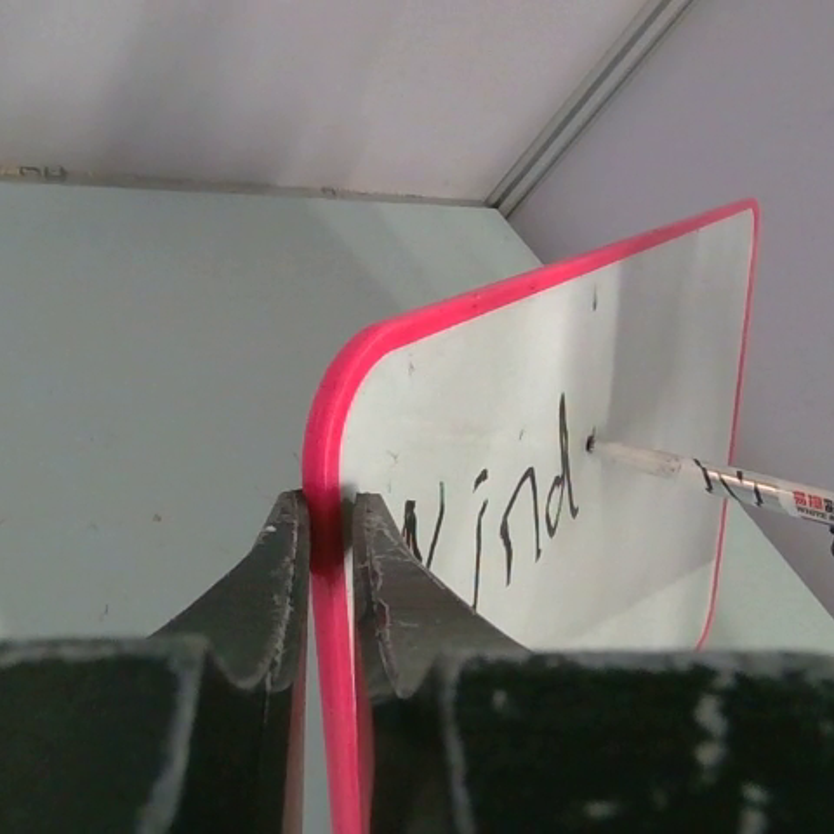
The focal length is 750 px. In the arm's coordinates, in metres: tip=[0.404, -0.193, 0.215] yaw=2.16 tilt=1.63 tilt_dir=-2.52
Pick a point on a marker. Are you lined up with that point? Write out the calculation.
Marker: at (803, 503)
Spot straight below the gripper: (66, 811)
Error right in the picture ≈ 0.158 m
Error up in the picture ≈ 0.051 m
Picture right, in the arm's axes = (cos(yaw), sin(yaw)) = (cos(2.16), sin(2.16)) = (-0.556, 0.831)
Picture up, in the arm's axes = (-sin(yaw), cos(yaw)) = (-0.831, -0.556)
Move = error right × picture right + error up × picture up = 0.158 × (-0.556, 0.831) + 0.051 × (-0.831, -0.556) = (-0.130, 0.103) m
New position = tip + move = (0.404, -0.193) + (-0.130, 0.103) = (0.274, -0.090) m
Distance to move = √((-0.130)² + 0.103²) = 0.166 m
Lined up (within 0.02 m)? 0.166 ≥ 0.02, so no
